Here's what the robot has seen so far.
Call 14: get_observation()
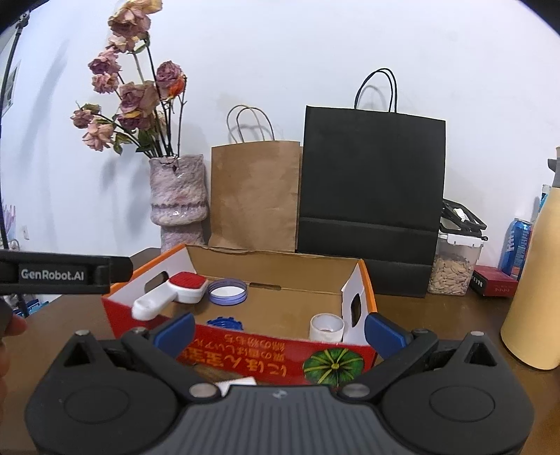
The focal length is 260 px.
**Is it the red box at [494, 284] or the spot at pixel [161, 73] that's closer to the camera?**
spot at pixel [161, 73]

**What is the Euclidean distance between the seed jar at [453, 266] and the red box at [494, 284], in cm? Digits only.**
11.5

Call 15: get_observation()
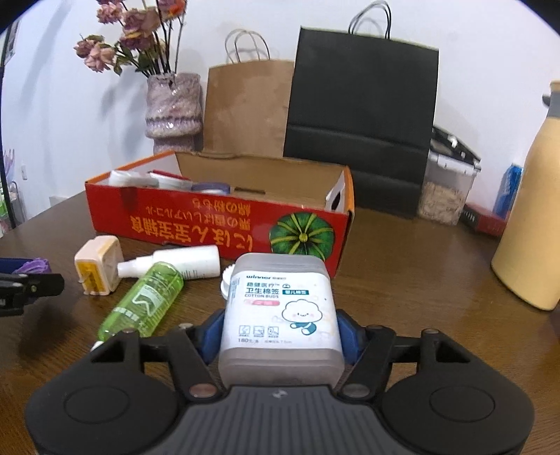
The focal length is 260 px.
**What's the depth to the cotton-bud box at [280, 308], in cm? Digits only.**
12.2

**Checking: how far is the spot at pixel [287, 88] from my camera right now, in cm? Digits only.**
42.6

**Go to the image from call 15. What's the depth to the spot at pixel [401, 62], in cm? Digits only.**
31.0

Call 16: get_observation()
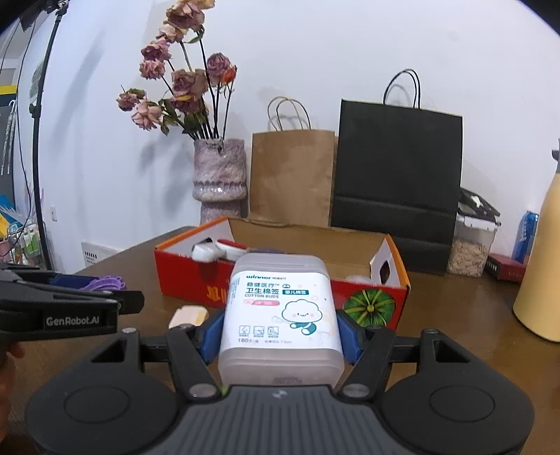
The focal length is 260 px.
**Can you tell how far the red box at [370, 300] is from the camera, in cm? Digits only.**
26.2

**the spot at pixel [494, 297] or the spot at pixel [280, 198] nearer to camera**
spot at pixel [494, 297]

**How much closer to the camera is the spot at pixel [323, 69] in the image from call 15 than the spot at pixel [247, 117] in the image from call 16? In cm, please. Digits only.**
24.4

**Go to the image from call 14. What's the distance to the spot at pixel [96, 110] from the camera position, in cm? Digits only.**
44.7

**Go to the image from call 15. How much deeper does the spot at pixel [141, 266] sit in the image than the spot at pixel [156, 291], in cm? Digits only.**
3.7

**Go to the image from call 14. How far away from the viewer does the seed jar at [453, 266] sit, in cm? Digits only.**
41.1

